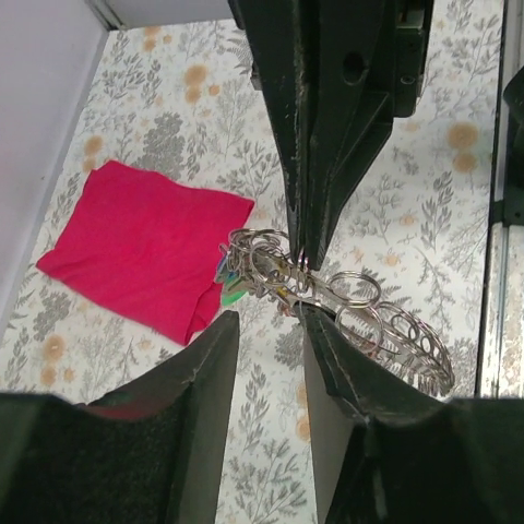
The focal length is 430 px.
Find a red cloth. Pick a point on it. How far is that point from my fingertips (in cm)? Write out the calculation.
Where the fingertips would meet: at (268, 320), depth ~ 14.9 cm
Red cloth: at (137, 248), depth ~ 63.8 cm
Forward = object depth - fingertip depth = 63.8 - 14.9 = 48.9 cm
Right of the fingertips ~ -21.0 cm
Down from the fingertips ~ -4.8 cm
Straight-line distance = sqrt(forward**2 + right**2 + down**2) = sqrt(48.9**2 + (-21.0)**2 + (-4.8)**2) = 53.4 cm
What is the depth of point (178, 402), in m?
0.071
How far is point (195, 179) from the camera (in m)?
0.665
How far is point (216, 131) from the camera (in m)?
0.681
